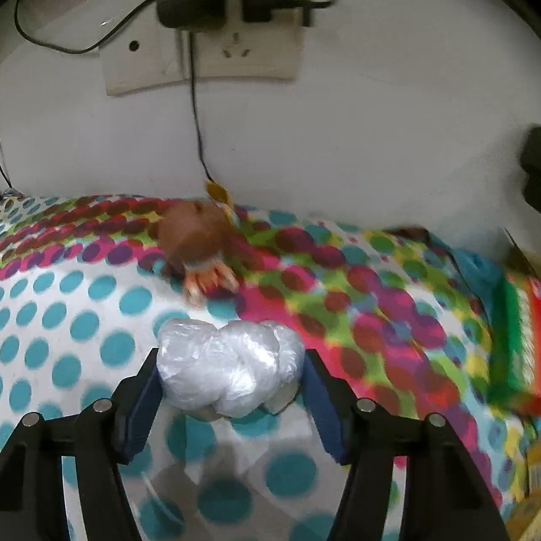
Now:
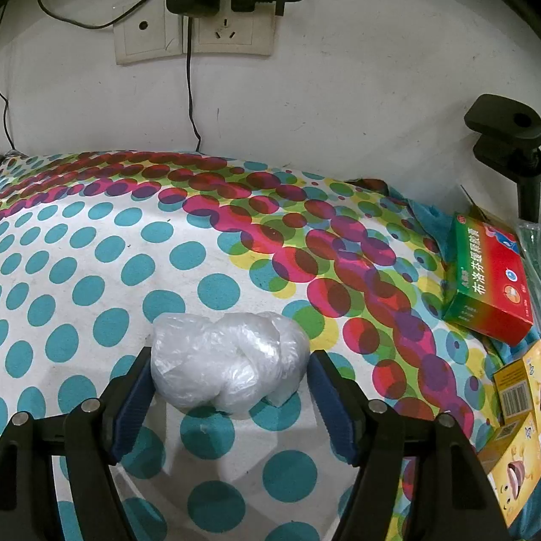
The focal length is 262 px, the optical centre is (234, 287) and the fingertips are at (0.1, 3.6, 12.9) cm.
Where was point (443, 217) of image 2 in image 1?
[488, 269]
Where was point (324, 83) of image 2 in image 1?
[361, 114]
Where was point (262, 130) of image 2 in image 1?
[288, 173]
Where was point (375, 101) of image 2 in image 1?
[419, 135]
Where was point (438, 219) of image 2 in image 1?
[483, 272]
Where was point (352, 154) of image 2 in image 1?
[393, 200]
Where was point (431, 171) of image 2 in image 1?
[474, 214]
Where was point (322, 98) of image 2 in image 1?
[359, 133]
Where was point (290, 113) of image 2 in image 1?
[320, 151]
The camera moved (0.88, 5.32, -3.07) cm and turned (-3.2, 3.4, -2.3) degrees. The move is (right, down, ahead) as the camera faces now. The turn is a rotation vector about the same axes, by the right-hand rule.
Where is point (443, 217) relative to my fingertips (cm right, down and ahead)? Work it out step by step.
In image 1: (488, 269)
Lens distortion: too large to triangulate
Depth ≈ 19.5 cm
Right of the camera ≈ 21.3 cm
Down from the camera ≈ -7.0 cm
Offset = (right, down, depth) − fingertips = (21.3, -7.0, 19.5) − (0.1, 3.6, 12.9) = (21.2, -10.6, 6.6) cm
Between the fingers? no
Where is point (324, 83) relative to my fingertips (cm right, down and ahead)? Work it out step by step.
In image 1: (361, 114)
Lens distortion: too large to triangulate
Depth ≈ 17.2 cm
Right of the camera ≈ 8.1 cm
Down from the camera ≈ -18.3 cm
Offset = (right, down, depth) − fingertips = (8.1, -18.3, 17.2) − (0.1, 3.6, 12.9) = (8.0, -21.9, 4.3) cm
Between the fingers? no
